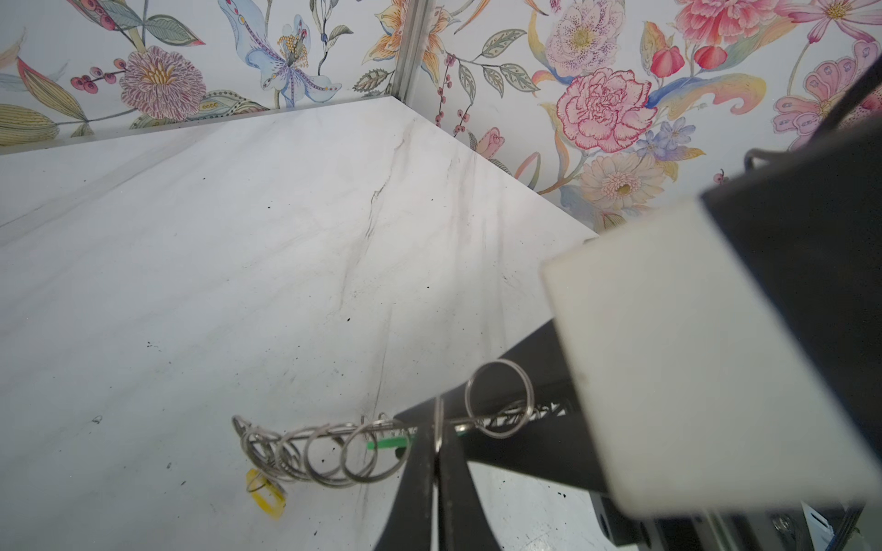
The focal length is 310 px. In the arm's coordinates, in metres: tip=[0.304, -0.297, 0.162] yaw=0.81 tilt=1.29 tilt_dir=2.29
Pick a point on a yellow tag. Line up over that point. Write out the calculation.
Yellow tag: pixel (268, 494)
Where the gripper would land: (433, 446)
Error right in the picture ≈ -0.060 m
Error up in the picture ≈ 0.016 m, ignoring height (the point only appears below the landing spot because of the viewpoint)
Picture right, in the arm's axes = (cos(yaw), sin(yaw)) = (cos(0.81), sin(0.81)) = (0.689, 0.724)
Picture up, in the arm's axes = (-sin(yaw), cos(yaw)) = (-0.724, 0.689)
Move = error right * picture right + error up * picture up = -0.060 * (0.689, 0.724) + 0.016 * (-0.724, 0.689) = (-0.053, -0.032) m
New position = tip + move = (0.304, -0.297) + (-0.053, -0.032) = (0.251, -0.329) m
Length of the move = sqrt((-0.053)^2 + (-0.032)^2) = 0.062 m
Lined up before the move (within 0.02 m)? 0.062 >= 0.02, so no
